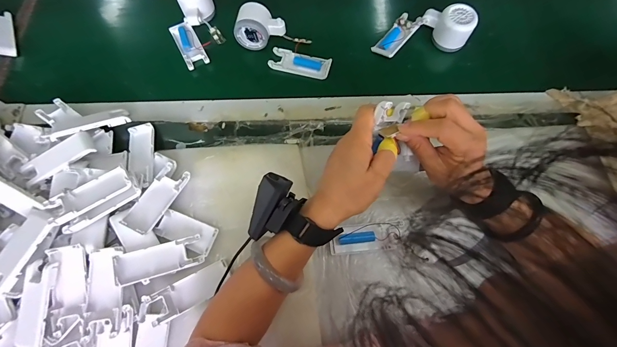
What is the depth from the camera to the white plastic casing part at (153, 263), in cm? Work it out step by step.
Edges: (116, 279), (204, 256)
Physical span across the view ≈ 12.0 cm
Apparent span = sqrt((204 - 116)^2 + (279 - 256)^2) = 91 px
Focal length ≈ 290 px
Distance from the camera = focal length * physical span / apparent span = 290 * 12.0 / 91 = 38.2 cm
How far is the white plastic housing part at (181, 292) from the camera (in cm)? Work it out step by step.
Edges: (137, 315), (223, 274)
Physical span across the view ≈ 12.2 cm
Apparent span = sqrt((223 - 137)^2 + (315 - 274)^2) = 95 px
Distance from the camera = focal length * physical span / apparent span = 290 * 12.2 / 95 = 37.2 cm
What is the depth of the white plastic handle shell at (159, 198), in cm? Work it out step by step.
Edges: (186, 171), (137, 232)
Physical span across the view ≈ 11.1 cm
Apparent span = sqrt((186 - 137)^2 + (232 - 171)^2) = 78 px
Distance from the camera = focal length * physical span / apparent span = 290 * 11.1 / 78 = 41.3 cm
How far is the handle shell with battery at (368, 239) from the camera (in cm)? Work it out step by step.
Edges: (331, 241), (402, 232)
Physical span across the view ≈ 10.0 cm
Apparent span = sqrt((402 - 331)^2 + (241 - 232)^2) = 72 px
Distance from the camera = focal length * physical span / apparent span = 290 * 10.0 / 72 = 40.3 cm
